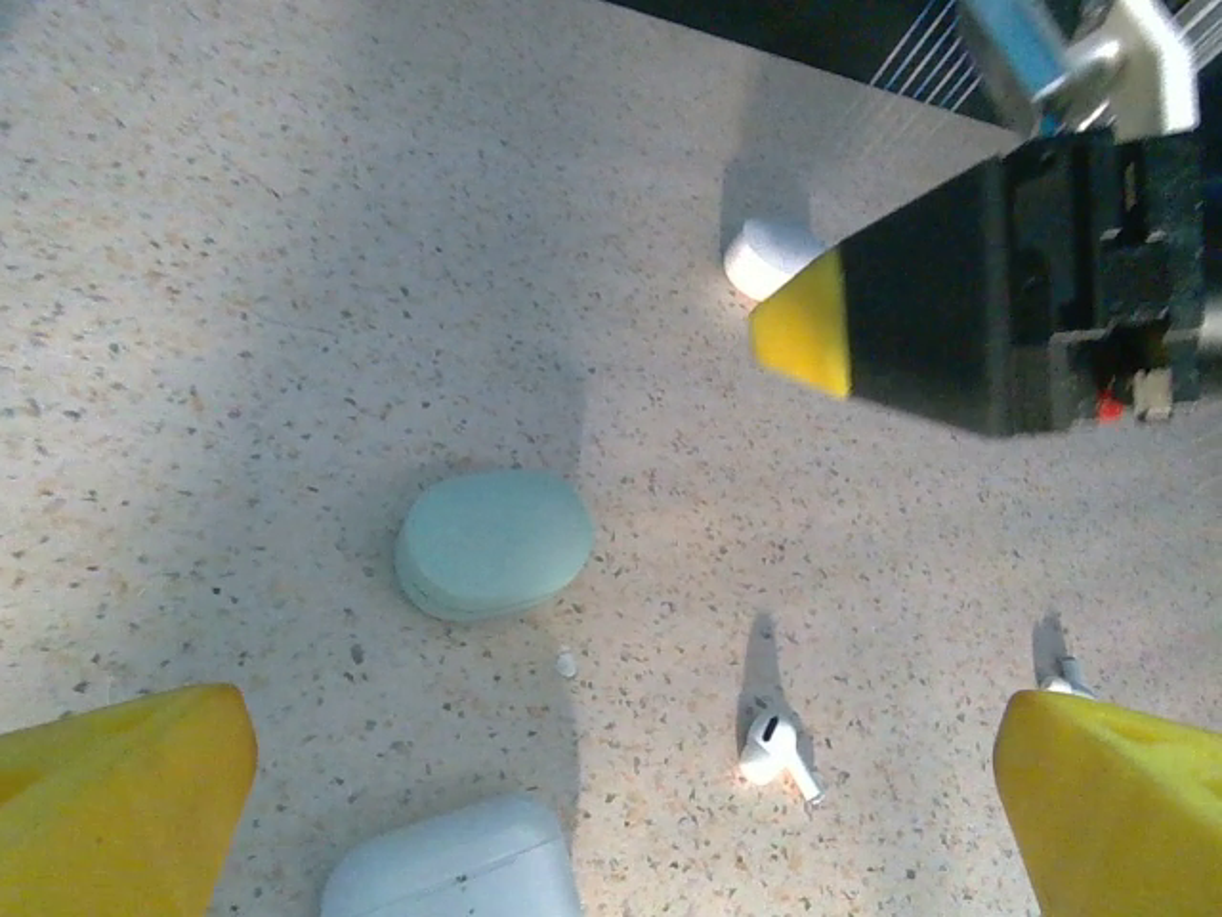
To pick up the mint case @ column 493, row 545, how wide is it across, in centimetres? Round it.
around 6 cm
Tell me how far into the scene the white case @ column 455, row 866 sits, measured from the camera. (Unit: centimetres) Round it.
around 17 cm
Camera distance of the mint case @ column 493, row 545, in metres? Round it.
around 0.22 m
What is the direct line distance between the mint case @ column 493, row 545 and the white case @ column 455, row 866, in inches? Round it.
around 3 in
